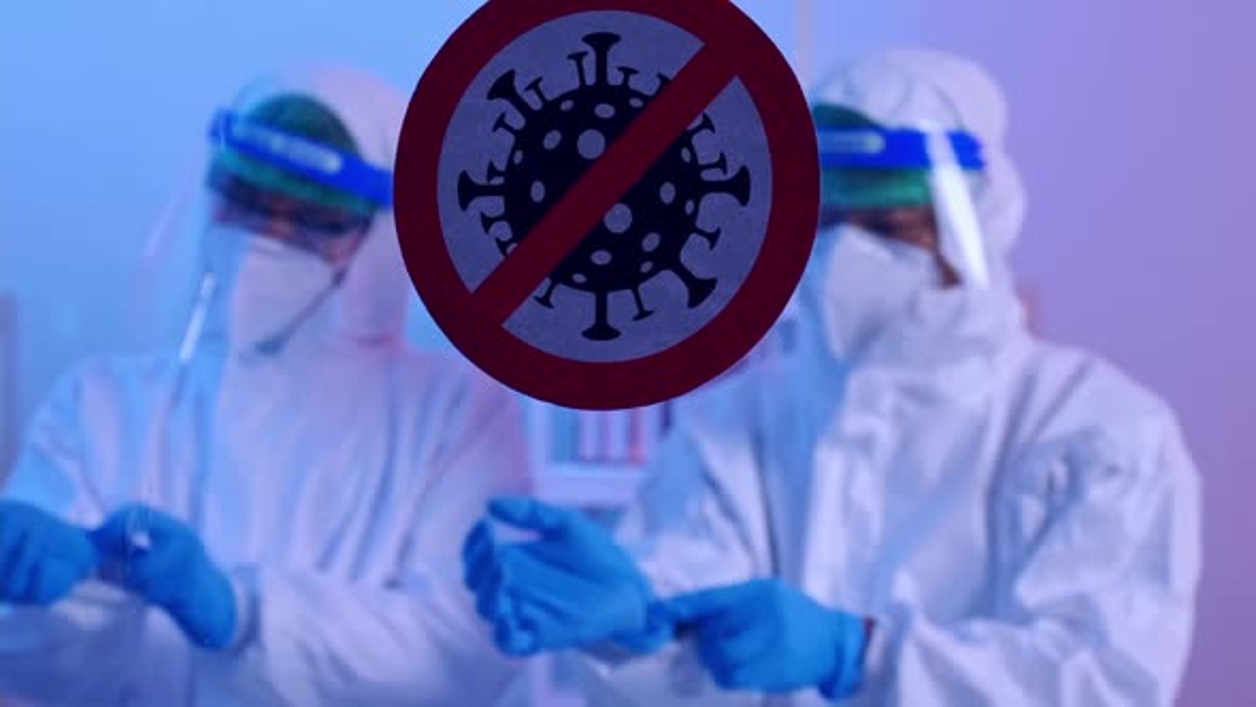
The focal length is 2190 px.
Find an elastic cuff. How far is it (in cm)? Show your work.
Position in the image: (243, 607)
Opposite edges: (243, 567), (243, 648)
Size in the image = 648 − 567 = 81 px
Real size ≈ 8.0 cm
Distance = focal length × real size / size in the image = 2190 × 8.0 / 81 = 216.3 cm
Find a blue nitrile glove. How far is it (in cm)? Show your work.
Position in the image: (558, 584)
Opposite edges: (467, 541), (671, 633)
Size in the image = √((671 − 467)² + (633 − 541)²) = 224 px
Real size ≈ 22.9 cm
Distance = focal length × real size / size in the image = 2190 × 22.9 / 224 = 223.9 cm
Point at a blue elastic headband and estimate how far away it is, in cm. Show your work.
Position in the image: (303, 158)
Opposite edges: (211, 124), (390, 190)
Size in the image = √((390 − 211)² + (190 − 124)²) = 191 px
Real size ≈ 18.4 cm
Distance = focal length × real size / size in the image = 2190 × 18.4 / 191 = 211.0 cm
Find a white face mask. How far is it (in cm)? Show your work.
Position in the image: (260, 288)
Opposite edges: (205, 265), (314, 309)
Size in the image = √((314 − 205)² + (309 − 265)²) = 118 px
Real size ≈ 12.1 cm
Distance = focal length × real size / size in the image = 2190 × 12.1 / 118 = 224.6 cm
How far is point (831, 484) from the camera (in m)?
2.595
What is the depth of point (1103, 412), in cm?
276.1
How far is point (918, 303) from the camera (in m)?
2.768
